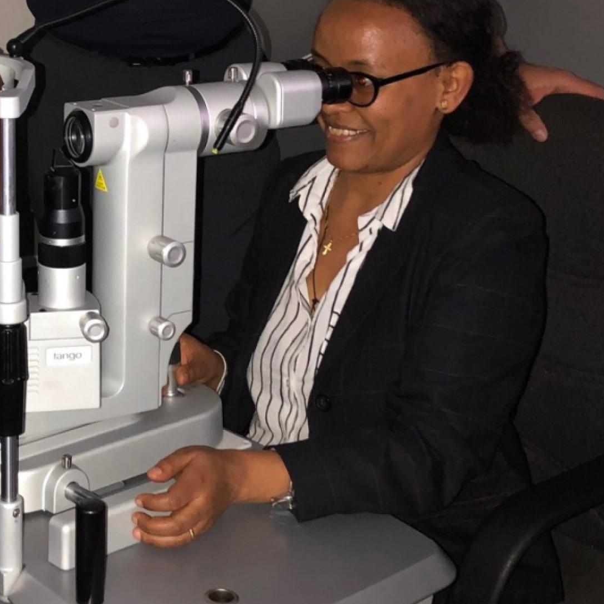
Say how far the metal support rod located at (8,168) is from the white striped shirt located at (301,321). 0.70 meters.
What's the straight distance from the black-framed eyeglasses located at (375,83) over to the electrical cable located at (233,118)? 0.41 meters.
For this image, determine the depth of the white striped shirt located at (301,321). 2.40 meters.
